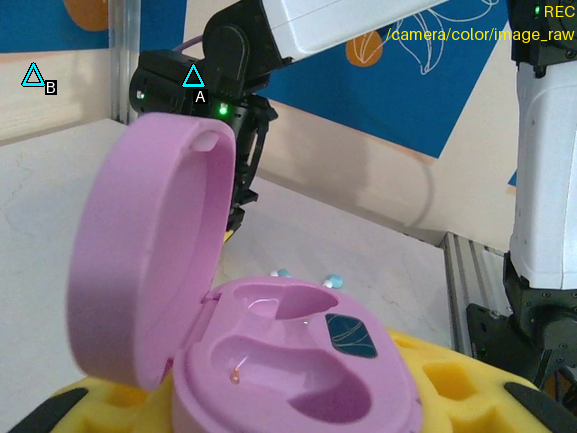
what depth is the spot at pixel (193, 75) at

about 12.6 inches

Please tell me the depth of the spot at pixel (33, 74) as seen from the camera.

about 22.7 inches

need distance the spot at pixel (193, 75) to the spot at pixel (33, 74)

about 17.0 inches

